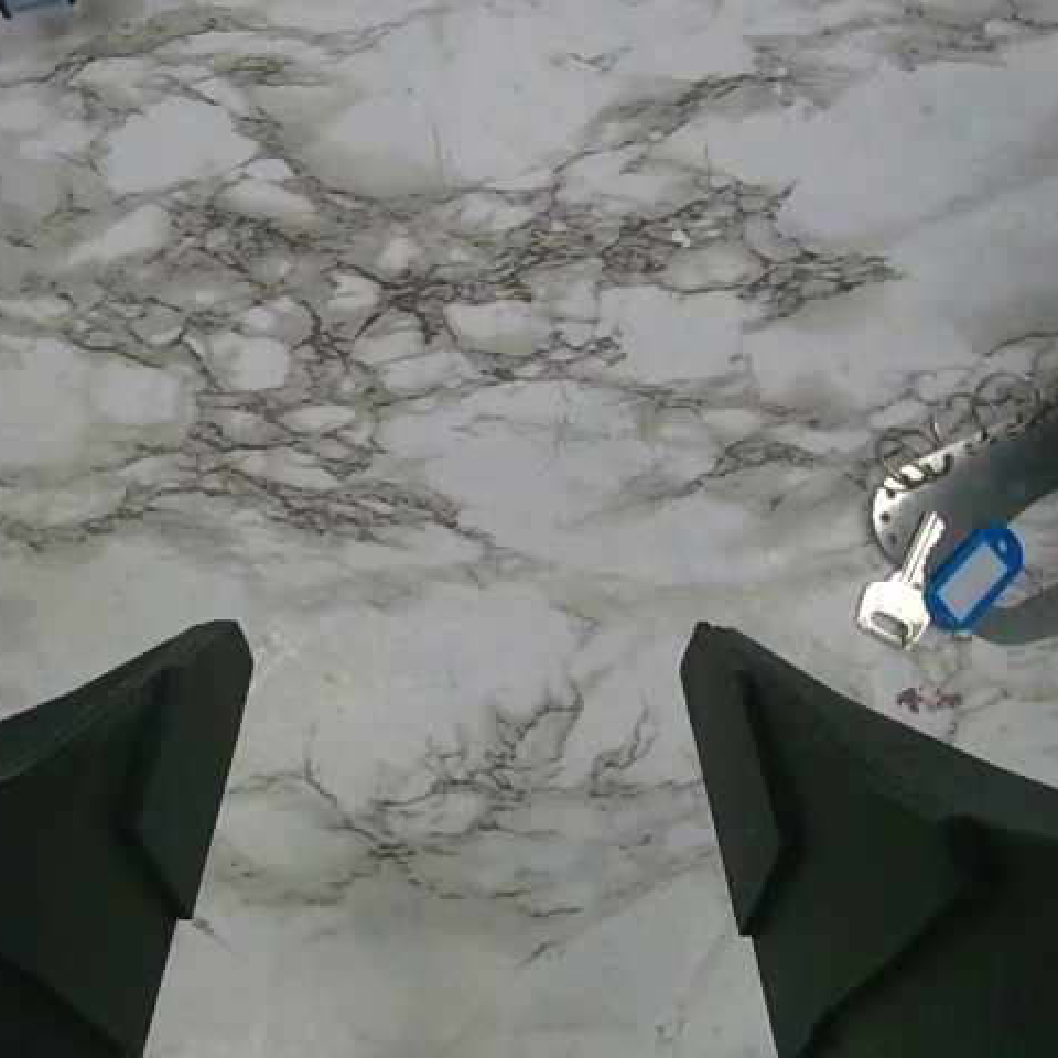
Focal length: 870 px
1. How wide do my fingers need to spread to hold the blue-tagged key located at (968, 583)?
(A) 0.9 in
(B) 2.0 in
A
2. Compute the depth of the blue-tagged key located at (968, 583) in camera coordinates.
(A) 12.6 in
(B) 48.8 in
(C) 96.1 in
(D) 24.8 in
A
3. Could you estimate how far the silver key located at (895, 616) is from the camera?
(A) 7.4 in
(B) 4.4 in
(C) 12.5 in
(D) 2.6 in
C
